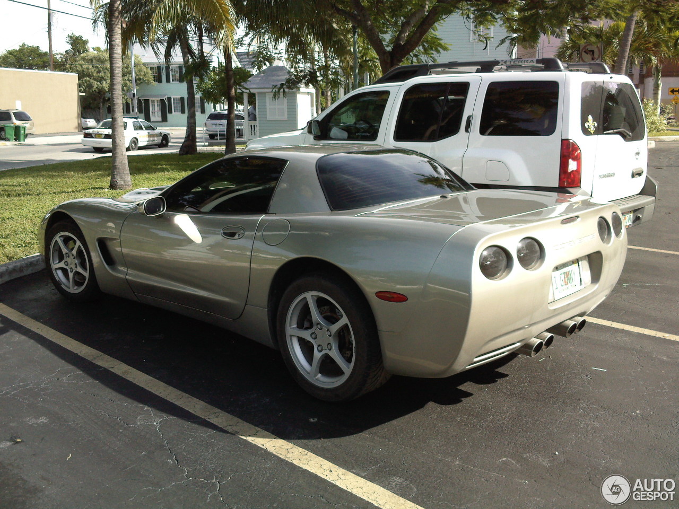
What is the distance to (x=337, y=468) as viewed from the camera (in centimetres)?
302

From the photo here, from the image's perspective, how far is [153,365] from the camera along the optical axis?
4.26 m

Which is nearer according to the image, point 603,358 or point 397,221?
point 397,221

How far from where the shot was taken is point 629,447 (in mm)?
3162

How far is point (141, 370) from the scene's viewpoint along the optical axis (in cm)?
417

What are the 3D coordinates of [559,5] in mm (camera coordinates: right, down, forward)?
(4628, -5254, 13391)

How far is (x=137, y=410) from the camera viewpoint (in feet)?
11.8

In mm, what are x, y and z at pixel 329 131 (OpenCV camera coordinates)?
(-128, -1596, 8266)

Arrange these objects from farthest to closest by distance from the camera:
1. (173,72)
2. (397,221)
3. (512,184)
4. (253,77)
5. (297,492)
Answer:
(173,72) → (253,77) → (512,184) → (397,221) → (297,492)

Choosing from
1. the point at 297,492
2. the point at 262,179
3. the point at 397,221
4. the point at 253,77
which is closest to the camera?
the point at 297,492

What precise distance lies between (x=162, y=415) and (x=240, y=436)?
0.51 meters

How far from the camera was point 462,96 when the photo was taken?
680 cm

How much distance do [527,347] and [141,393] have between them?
7.46 ft

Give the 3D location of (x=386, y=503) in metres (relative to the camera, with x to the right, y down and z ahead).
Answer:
(0.20, 1.08, 2.74)

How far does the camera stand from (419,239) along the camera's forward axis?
3234mm

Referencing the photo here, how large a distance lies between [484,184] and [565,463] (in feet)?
13.1

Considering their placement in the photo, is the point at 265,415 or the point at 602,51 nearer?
the point at 265,415

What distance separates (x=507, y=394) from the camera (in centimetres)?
378

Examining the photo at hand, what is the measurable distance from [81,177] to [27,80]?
39379 millimetres

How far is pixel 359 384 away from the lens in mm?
3434

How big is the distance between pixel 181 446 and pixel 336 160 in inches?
81.2

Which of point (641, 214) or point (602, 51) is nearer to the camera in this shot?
point (641, 214)

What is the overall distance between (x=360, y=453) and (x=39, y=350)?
2.65 m
